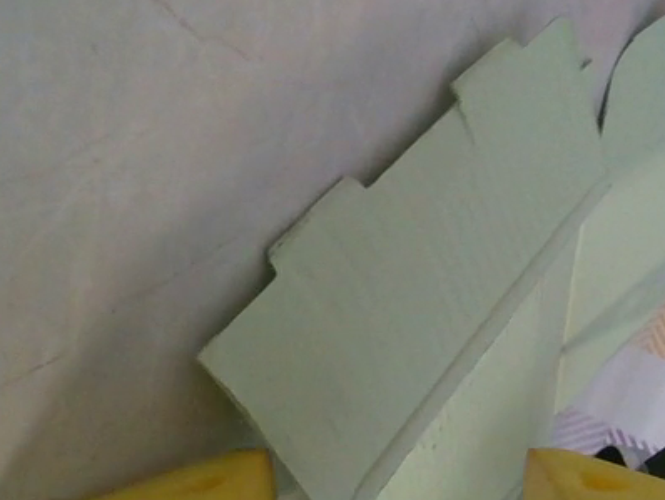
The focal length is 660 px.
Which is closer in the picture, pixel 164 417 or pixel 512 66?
pixel 164 417

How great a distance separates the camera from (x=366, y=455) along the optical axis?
0.116m

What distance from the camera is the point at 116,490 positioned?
3.28 inches

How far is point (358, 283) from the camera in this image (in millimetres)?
106

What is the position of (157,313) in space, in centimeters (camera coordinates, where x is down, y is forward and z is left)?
(0.7, 7.8, 2.0)

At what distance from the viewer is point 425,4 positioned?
99mm

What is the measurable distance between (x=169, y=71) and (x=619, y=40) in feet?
0.541

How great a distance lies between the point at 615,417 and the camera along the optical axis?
65.3cm

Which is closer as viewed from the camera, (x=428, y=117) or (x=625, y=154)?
(x=428, y=117)

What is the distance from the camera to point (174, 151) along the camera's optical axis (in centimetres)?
7.2

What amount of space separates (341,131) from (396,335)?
40 millimetres

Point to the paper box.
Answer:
[436, 318]

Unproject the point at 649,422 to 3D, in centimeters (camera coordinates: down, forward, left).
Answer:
(17.4, 63.8, -32.0)

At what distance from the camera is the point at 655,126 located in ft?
0.775

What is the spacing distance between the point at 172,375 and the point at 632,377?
0.679 metres

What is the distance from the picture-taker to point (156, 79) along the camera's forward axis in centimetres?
6.6

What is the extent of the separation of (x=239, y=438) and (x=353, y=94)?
54mm

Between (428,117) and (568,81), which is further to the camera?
(568,81)
